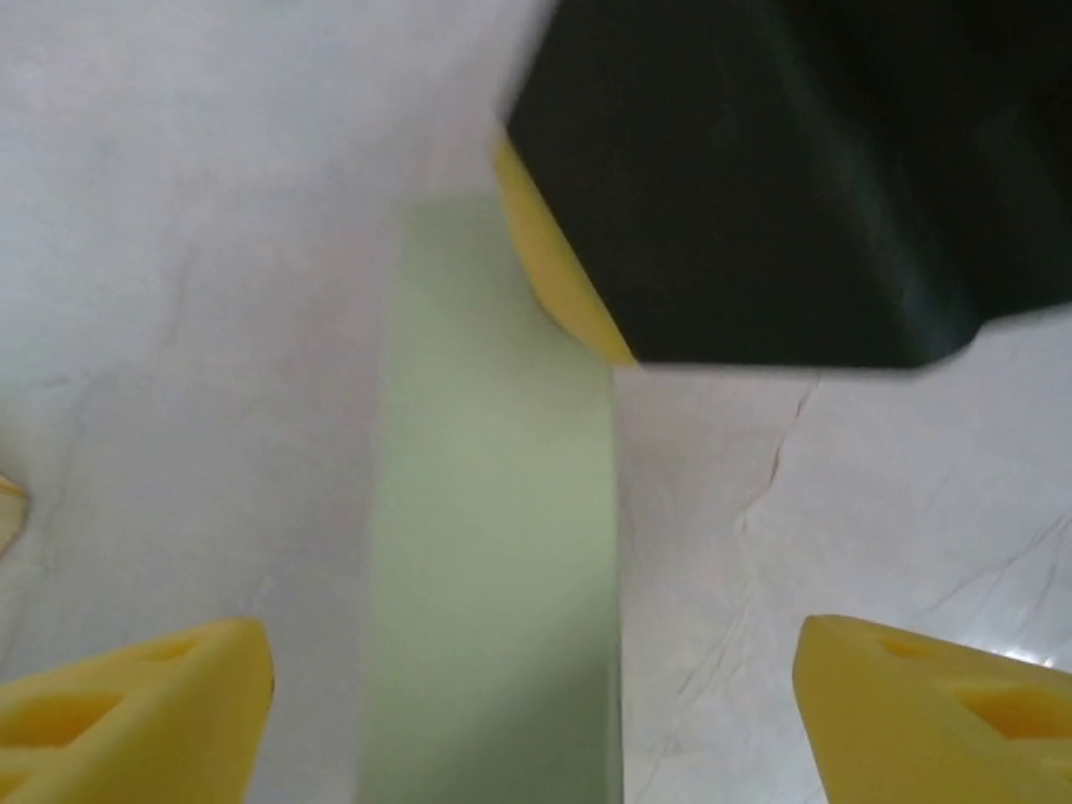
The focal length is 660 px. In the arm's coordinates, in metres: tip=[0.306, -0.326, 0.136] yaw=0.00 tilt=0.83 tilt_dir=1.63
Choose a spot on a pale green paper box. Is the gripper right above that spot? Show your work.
Pale green paper box: pixel (486, 503)
Where the gripper would land: (535, 653)
Gap right in the image ≈ -0.008 m
Gap up in the image ≈ 0.023 m
Image right, in the arm's axes = (cos(yaw), sin(yaw)) = (cos(0.00), sin(0.00)) = (1.000, 0.000)
Image up, in the arm's axes = (-sin(yaw), cos(yaw)) = (0.000, 1.000)
Move = gap right × image right + gap up × image up = -0.008 × (1.000, 0.000) + 0.023 × (0.000, 1.000) = (-0.008, 0.023) m
Target = tip + move = (0.306, -0.326) + (-0.008, 0.023) = (0.298, -0.303) m
Distance to move = √((-0.008)² + 0.023²) = 0.024 m
Lined up (within 0.02 m)? 0.024 ≥ 0.02, so no
